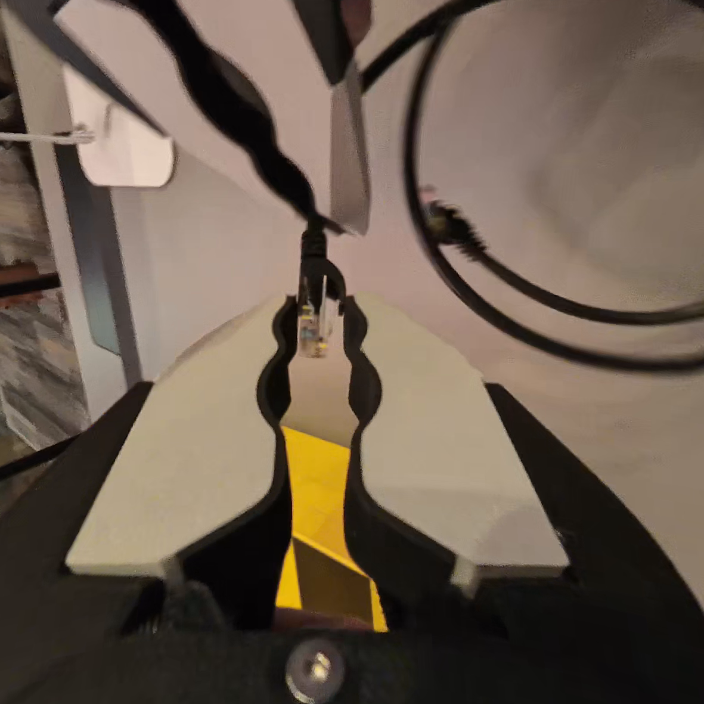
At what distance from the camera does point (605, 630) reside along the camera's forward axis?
0.059 metres

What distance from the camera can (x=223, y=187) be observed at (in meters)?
0.364

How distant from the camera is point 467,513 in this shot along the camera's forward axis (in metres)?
0.071

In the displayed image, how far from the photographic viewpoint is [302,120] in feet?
0.399

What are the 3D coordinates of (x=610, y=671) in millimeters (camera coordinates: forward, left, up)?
(55, -28, -35)

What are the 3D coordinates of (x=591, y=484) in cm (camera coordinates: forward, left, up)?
(7.7, -3.6, -2.0)

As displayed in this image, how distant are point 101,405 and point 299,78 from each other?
657 millimetres

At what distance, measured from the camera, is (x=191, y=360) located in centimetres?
9.8

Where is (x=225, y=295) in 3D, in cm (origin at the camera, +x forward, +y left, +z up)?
(40.4, 11.1, 4.9)

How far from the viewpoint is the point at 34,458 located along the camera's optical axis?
1647 mm

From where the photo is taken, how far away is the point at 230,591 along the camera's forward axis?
0.237 feet

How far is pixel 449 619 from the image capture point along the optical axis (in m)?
0.058

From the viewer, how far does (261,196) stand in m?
0.152
